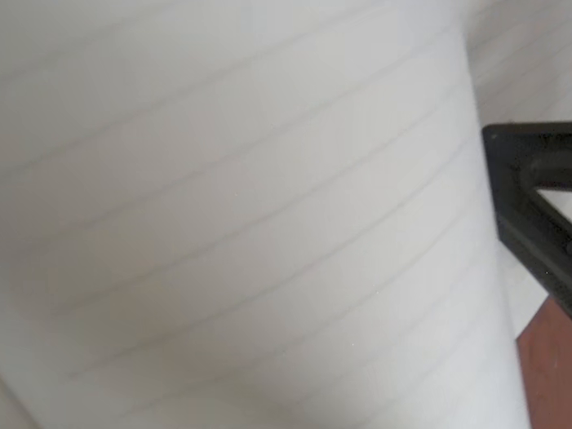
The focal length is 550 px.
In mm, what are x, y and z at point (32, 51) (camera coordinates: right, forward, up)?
(-26, 60, 15)

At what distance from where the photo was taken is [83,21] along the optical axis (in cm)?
6.0

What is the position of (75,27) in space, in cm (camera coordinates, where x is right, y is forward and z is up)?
(-2.1, 6.0, 1.7)

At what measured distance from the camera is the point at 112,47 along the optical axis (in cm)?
6.1

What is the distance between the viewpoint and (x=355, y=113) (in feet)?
0.235

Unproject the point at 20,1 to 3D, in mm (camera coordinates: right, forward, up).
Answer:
(-26, 59, 19)

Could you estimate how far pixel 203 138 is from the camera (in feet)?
0.214

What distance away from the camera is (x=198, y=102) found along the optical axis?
64mm

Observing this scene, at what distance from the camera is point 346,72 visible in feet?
0.229

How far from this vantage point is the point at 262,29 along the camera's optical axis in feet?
0.211

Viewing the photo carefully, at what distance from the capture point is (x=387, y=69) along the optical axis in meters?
0.074

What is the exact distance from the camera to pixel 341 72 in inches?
2.74

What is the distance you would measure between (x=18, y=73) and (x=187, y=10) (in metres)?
0.018
